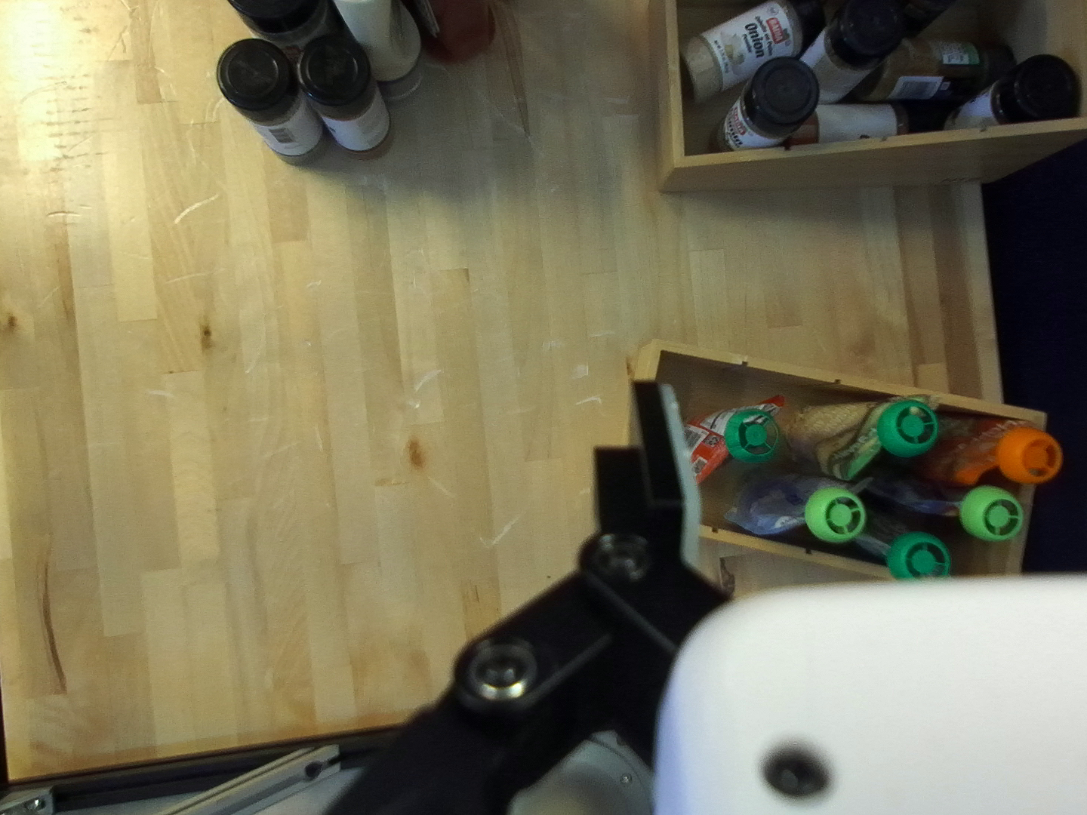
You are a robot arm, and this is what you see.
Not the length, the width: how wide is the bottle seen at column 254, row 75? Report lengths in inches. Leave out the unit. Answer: 1.5
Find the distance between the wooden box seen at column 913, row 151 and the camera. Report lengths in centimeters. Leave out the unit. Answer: 53.5
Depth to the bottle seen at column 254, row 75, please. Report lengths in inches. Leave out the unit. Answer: 18.8
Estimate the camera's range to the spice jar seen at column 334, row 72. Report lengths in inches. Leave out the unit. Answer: 18.9
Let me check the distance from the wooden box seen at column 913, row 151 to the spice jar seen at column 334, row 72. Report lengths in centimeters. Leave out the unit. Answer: 38.0
